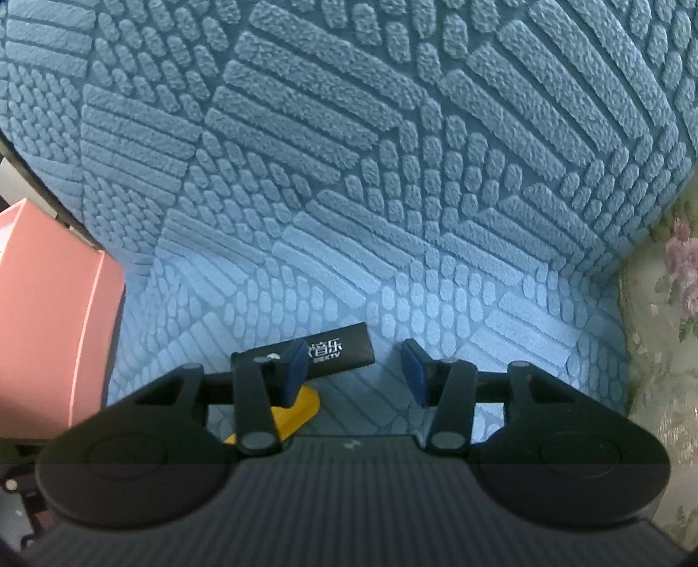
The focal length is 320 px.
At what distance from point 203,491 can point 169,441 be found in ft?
0.05

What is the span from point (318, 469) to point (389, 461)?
0.01 m

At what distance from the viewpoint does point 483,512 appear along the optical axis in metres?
0.04

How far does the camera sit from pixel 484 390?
8.1 cm

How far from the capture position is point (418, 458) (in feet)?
0.17

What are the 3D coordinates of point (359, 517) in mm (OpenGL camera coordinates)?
(1, -40, -41)

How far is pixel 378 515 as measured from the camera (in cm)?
4.1

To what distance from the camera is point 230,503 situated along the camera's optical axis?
0.04 m

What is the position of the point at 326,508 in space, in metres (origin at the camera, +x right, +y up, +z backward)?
(-0.004, -0.039, -0.042)

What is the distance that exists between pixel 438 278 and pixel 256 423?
11.5 cm

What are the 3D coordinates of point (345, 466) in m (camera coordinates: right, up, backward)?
(-0.002, -0.036, -0.052)

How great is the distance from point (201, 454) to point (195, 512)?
0.046 feet

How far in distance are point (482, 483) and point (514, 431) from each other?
0.01 m

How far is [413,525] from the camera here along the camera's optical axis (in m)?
0.04

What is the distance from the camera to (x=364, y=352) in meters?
0.14

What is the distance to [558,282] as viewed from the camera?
14.8 centimetres

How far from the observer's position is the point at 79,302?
6.63 inches

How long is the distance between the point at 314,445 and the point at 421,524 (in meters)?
0.03
